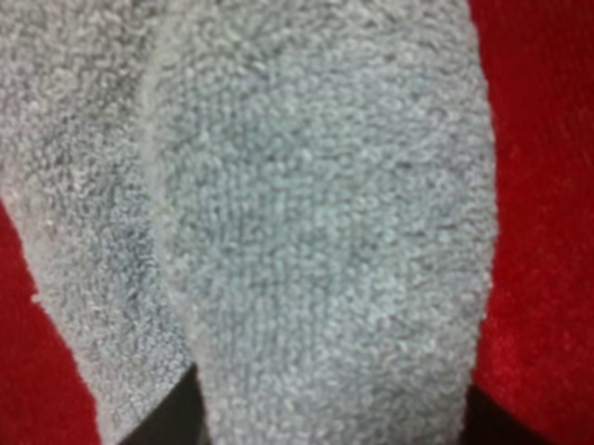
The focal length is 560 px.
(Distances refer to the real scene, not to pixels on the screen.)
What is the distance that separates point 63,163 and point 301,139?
6.8cm

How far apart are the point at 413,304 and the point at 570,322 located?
3.49 inches

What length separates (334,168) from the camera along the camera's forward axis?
0.07 m

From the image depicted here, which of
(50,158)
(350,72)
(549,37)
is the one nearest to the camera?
(350,72)

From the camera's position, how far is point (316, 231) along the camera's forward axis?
0.244ft

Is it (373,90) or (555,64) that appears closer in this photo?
(373,90)

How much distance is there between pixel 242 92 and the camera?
7.3cm

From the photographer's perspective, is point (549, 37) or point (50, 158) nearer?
point (50, 158)

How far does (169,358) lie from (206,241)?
0.219ft

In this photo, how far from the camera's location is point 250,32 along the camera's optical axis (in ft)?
0.24

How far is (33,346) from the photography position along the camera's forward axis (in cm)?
15.3

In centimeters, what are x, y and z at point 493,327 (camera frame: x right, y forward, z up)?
(5.0, 14.6, -2.7)

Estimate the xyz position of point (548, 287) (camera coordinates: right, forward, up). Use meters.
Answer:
(0.063, 0.145, -0.017)

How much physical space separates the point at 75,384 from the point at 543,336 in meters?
0.12

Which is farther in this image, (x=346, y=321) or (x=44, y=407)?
(x=44, y=407)

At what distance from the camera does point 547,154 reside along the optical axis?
0.14 meters

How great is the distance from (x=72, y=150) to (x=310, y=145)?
0.07 metres

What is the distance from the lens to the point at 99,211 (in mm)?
123

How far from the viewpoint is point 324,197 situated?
2.90 inches

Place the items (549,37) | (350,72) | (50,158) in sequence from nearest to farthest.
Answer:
(350,72) → (50,158) → (549,37)

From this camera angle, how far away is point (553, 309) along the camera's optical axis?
0.478 ft

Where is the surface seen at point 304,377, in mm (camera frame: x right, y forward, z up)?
(1, 75, -20)

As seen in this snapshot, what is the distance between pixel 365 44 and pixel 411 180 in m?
0.02
